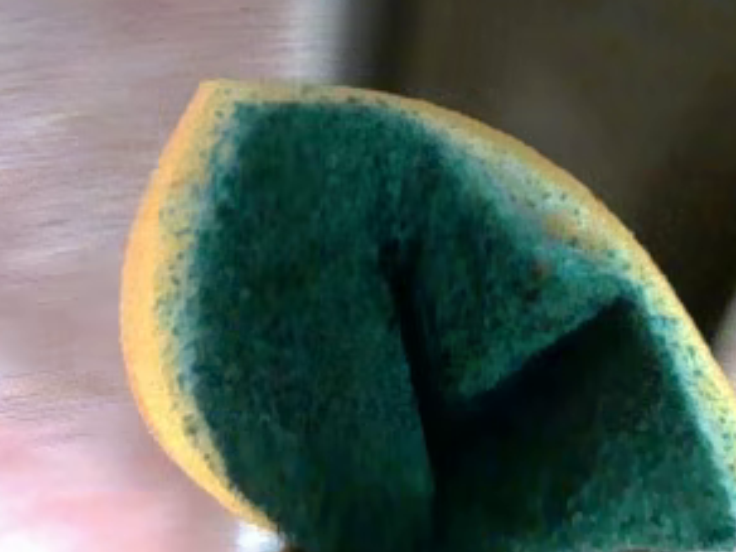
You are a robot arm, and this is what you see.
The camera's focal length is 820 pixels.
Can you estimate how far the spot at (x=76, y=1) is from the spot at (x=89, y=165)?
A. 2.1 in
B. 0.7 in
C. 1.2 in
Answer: C.
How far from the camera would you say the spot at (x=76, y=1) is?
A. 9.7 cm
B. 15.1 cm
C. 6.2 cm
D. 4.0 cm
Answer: B.
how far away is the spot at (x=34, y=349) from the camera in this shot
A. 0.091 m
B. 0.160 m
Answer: B.
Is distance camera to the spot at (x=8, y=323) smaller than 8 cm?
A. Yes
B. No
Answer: B.
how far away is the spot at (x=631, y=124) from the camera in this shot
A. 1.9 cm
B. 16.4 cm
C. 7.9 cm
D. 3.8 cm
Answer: B.
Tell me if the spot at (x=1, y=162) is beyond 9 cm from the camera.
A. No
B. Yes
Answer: B.
